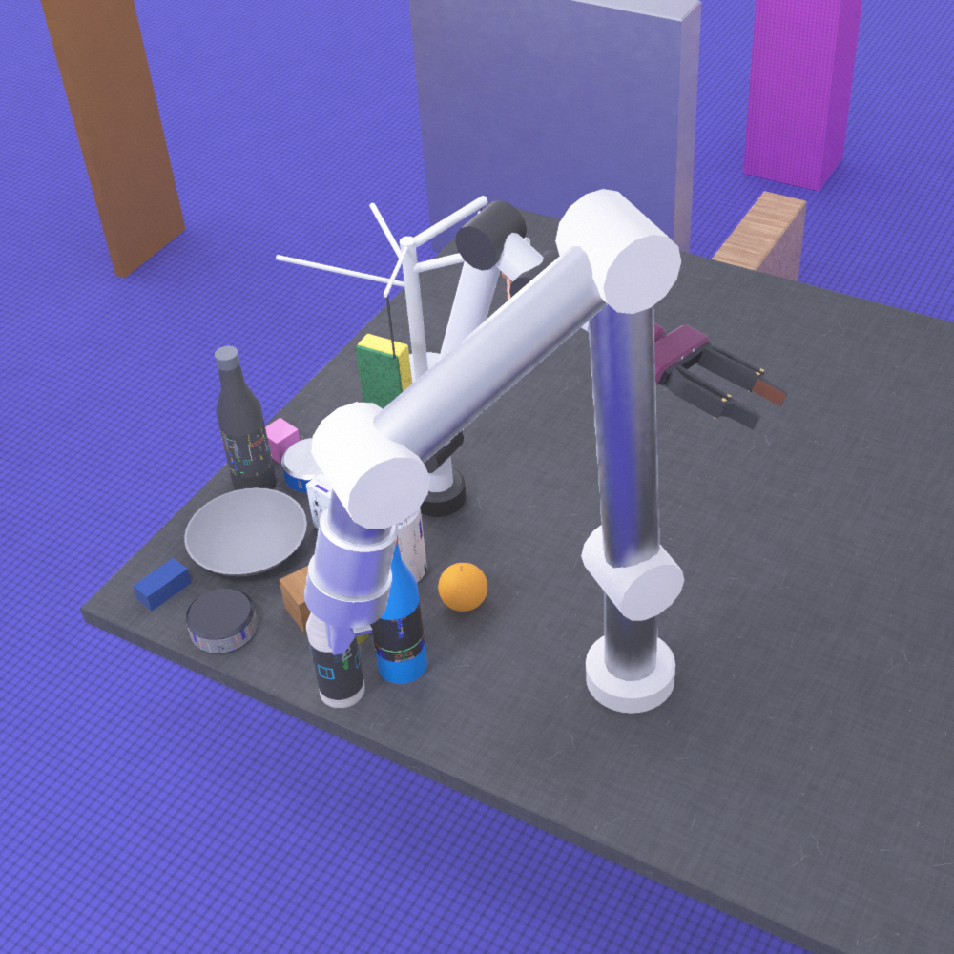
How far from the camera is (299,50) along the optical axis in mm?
4523

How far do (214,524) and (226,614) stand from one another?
0.620 ft

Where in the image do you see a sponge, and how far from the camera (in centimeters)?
(383,369), 199.6 centimeters

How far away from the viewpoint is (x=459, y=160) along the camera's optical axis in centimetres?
343.5

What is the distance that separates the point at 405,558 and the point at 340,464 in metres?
0.557

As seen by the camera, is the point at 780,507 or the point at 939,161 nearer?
the point at 780,507

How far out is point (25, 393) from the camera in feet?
10.941

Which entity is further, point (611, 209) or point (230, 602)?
point (230, 602)

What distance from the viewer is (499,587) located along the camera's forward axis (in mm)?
1864

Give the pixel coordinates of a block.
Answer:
(162, 584)

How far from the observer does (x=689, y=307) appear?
7.473 feet

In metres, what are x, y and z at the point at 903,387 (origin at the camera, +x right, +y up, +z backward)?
(0.616, 0.129, -2.106)

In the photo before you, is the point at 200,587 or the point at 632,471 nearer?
the point at 632,471

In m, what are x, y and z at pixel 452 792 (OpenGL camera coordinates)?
(-0.041, -0.532, -2.464)

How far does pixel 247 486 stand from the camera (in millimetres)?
1996

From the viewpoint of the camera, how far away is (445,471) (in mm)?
1932

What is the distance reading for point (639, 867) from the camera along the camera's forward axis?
1571 millimetres

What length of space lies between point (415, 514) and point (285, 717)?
0.920 meters

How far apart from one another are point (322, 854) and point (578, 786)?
882 mm
